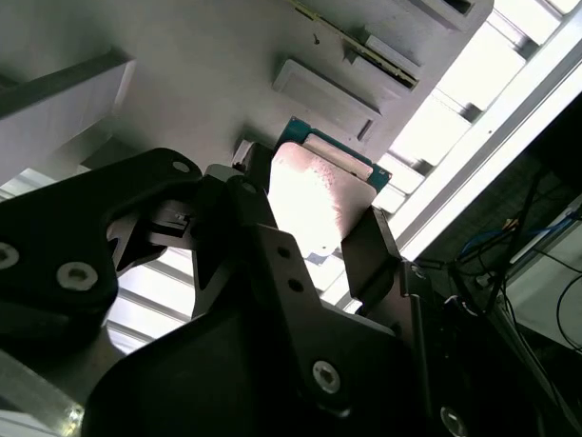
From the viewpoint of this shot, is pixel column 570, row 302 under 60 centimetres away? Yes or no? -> No.
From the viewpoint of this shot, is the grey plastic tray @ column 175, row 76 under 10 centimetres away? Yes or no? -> No.
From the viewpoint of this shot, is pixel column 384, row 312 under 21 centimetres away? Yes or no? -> Yes.
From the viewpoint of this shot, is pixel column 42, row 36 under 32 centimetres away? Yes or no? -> Yes.
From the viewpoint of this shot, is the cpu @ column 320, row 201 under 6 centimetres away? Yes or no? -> No.
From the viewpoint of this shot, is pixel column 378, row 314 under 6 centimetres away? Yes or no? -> No.
